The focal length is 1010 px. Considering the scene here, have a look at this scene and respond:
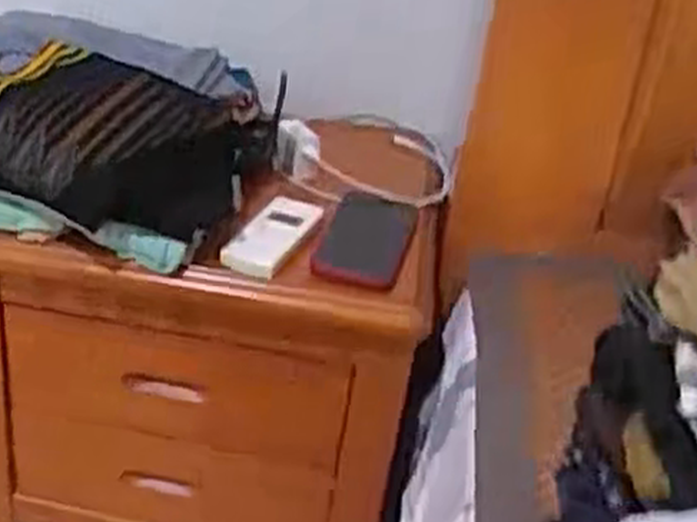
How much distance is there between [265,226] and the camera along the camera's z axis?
1013 millimetres

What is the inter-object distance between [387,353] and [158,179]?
0.898 ft

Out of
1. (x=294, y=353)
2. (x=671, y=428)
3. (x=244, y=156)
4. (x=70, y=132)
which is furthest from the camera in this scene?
(x=244, y=156)

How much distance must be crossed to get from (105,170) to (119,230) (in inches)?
2.56

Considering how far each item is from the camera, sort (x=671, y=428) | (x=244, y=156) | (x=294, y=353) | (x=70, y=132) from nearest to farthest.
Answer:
(x=671, y=428)
(x=70, y=132)
(x=294, y=353)
(x=244, y=156)

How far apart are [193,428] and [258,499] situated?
0.113m

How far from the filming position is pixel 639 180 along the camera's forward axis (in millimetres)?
1018

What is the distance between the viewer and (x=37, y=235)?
3.186ft

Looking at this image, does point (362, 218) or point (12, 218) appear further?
point (362, 218)

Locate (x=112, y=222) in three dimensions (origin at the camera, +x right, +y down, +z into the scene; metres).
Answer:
(-0.222, -0.037, 0.936)

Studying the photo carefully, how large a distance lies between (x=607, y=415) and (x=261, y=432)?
46.5 cm

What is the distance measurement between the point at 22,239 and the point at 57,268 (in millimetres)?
47

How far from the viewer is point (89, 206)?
92.4 cm

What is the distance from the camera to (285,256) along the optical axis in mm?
980

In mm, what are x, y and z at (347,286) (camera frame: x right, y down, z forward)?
(-6, 24, 978)

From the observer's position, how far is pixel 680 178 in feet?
3.262

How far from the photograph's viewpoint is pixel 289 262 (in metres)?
0.983

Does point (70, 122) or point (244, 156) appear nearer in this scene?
point (70, 122)

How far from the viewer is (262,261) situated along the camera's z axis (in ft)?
3.186

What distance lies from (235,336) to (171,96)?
24.6 centimetres

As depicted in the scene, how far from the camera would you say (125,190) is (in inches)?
35.92

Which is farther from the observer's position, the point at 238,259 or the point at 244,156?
the point at 244,156

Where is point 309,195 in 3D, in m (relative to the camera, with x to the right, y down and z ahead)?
(-0.045, -0.069, 1.089)
